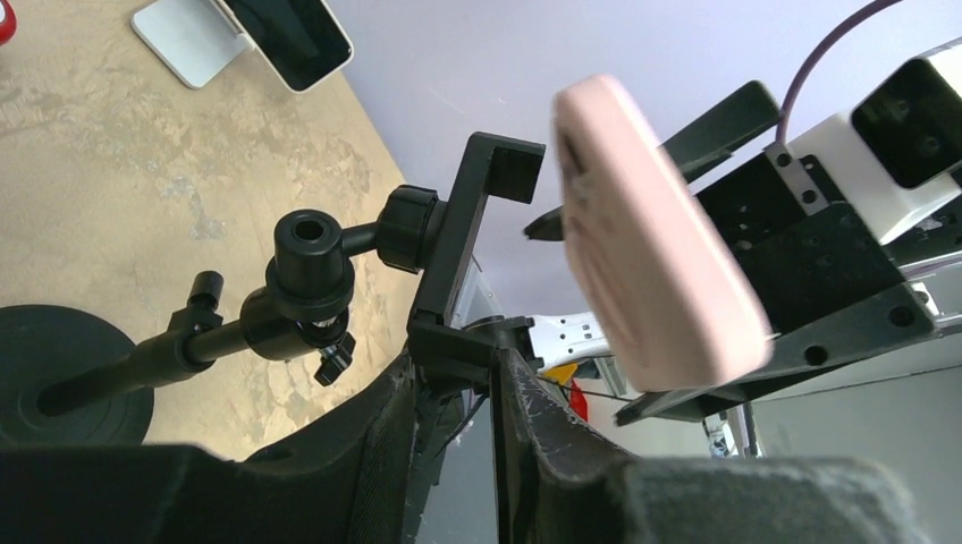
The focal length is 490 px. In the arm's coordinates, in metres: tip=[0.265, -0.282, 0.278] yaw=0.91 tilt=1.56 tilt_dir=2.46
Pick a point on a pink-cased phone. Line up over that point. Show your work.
Pink-cased phone: at (673, 299)
Where the gripper would land: (19, 496)
Gap right in the picture ≈ -0.028 m (measured in the arm's xy plane; from this camera angle, the point appears right of the landing spot)
Gap up in the picture ≈ -0.021 m (measured in the arm's xy plane; from this camera angle, the point appears above the landing spot)
Picture right, in the arm's axes = (cos(yaw), sin(yaw)) = (cos(0.91), sin(0.91)) = (0.614, 0.790)
Picture up, in the arm's axes = (-sin(yaw), cos(yaw)) = (-0.790, 0.614)
Move = gap right * picture right + gap up * picture up = -0.028 * (0.614, 0.790) + (-0.021) * (-0.790, 0.614) = (-0.001, -0.035) m
Target = tip + move = (0.265, -0.282) + (-0.001, -0.035) = (0.264, -0.317) m
Length of the move = sqrt((-0.001)^2 + (-0.035)^2) = 0.035 m
Lined up to begin with (within 0.02 m)? 0.035 >= 0.02, so no
